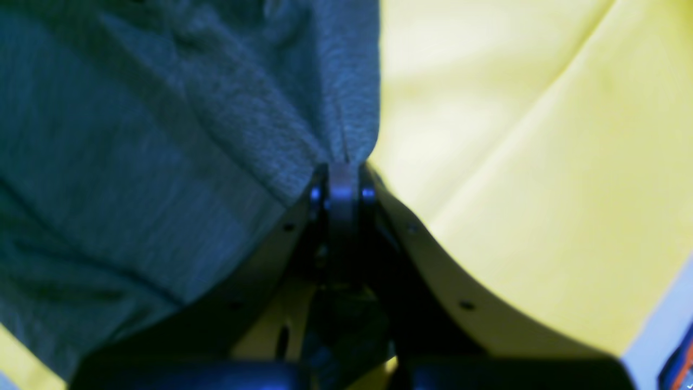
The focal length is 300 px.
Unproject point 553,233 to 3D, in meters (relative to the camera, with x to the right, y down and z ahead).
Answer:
(0.151, 0.028, 0.215)

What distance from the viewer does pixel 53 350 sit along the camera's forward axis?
6.00 inches

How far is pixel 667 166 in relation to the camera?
0.229 meters

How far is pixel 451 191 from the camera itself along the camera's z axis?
199 mm

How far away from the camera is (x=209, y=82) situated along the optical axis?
0.162m

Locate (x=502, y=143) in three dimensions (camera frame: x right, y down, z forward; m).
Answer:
(0.106, -0.036, 0.203)

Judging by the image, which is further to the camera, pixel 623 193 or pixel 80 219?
pixel 623 193

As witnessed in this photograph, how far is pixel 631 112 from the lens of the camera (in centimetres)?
21.9

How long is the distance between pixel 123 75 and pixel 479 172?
0.222 meters

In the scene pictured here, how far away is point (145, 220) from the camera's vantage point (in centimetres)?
16.4

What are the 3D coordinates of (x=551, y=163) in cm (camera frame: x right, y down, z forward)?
(14.5, -2.2, 21.0)

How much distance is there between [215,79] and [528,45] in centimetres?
20.4

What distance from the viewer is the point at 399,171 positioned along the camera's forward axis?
19.2 centimetres

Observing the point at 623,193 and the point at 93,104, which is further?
the point at 623,193

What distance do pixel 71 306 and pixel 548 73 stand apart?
0.325 metres

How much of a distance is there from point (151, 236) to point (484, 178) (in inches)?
8.21

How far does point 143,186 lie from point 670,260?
1.267ft

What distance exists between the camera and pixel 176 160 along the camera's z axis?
164 mm

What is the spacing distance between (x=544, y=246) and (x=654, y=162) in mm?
115

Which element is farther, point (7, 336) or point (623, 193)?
point (623, 193)

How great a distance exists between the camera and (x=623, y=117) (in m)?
0.218
